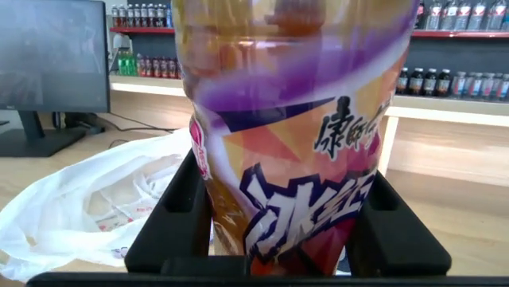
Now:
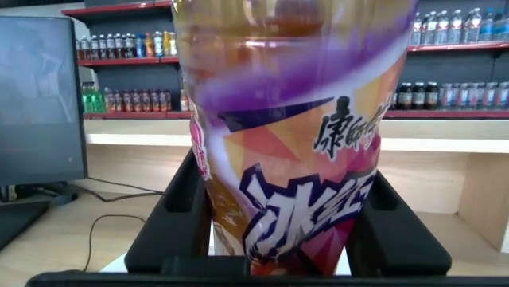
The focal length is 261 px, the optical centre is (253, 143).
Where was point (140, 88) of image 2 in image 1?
[167, 56]
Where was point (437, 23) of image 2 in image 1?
[458, 8]
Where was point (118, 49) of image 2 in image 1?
[150, 18]
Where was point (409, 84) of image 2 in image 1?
[421, 69]
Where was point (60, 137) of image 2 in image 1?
[93, 83]
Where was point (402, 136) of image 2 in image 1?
hidden
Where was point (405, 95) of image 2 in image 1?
[415, 80]
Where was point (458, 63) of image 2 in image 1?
[476, 51]
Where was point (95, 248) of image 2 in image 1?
hidden
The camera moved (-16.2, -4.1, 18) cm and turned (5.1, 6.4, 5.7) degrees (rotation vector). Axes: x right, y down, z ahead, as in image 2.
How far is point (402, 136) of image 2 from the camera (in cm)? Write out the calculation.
In image 1: hidden, so can't triangulate
Estimated depth: about 39.1 cm
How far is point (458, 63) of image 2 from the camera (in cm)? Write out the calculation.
In image 1: (476, 51)
Lens distortion: small
Corrected for the turn = (476, 51) rotated by (-5.1, -6.4, -5.7) degrees = (417, 65)
Parallax in x = 417 - 458 = -41 px
Pixels from centre = 417 - 253 = 164 px
Depth = (focal length * move right - pixels from centre * move ahead) / parallax = (261 * (-16.2) - 164 * 18) / (-41) = (-4228.2 - 2952) / (-41) = -7180.2 / (-41) = 175.1 cm
